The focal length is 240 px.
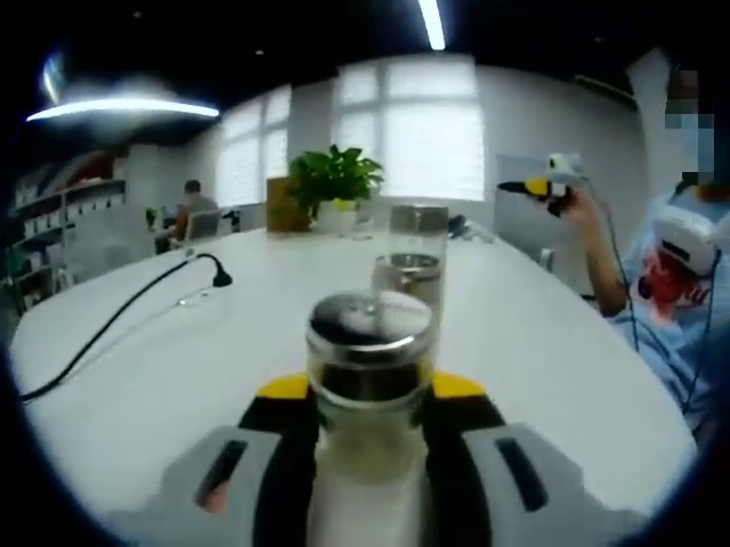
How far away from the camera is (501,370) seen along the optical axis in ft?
0.532

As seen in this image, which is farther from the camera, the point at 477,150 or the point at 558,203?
the point at 477,150

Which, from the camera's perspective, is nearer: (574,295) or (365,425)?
(365,425)

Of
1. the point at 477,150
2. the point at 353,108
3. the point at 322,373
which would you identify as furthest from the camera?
the point at 353,108

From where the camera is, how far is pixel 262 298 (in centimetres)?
30.8

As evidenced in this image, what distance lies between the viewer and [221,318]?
24.4cm

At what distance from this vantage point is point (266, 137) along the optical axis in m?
2.806

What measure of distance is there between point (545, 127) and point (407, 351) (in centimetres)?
301.9

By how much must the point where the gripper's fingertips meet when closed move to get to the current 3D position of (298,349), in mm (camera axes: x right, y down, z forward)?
(-64, 21, 76)

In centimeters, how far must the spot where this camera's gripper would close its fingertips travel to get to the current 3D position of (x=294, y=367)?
8.3

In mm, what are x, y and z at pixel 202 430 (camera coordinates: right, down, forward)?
(-108, 102, 96)

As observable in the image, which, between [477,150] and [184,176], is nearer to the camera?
[477,150]

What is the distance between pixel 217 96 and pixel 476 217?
13.775ft

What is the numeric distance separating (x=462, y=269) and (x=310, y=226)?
756mm

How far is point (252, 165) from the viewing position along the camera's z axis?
299.5 centimetres

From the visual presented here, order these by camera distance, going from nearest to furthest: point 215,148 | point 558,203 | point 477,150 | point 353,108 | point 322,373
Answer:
point 322,373 < point 558,203 < point 477,150 < point 353,108 < point 215,148

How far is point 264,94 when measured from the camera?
8.600 ft

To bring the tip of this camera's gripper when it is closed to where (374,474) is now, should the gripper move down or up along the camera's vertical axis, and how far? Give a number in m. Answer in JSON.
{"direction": "down", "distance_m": 0.049}

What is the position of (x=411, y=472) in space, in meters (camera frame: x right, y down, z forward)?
(0.020, 0.104, 0.089)

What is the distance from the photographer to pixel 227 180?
10.569 ft

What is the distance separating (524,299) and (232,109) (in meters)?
4.626

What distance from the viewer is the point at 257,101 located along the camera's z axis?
8.835ft

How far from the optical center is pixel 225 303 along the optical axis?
28.5cm

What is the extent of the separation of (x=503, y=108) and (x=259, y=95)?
3.423 meters

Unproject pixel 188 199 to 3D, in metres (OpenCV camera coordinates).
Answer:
(-1.907, -0.738, 1.863)

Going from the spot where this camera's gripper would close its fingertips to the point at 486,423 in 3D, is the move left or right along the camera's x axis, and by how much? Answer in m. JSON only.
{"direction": "right", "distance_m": 0.045}

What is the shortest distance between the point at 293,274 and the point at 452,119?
2526 millimetres
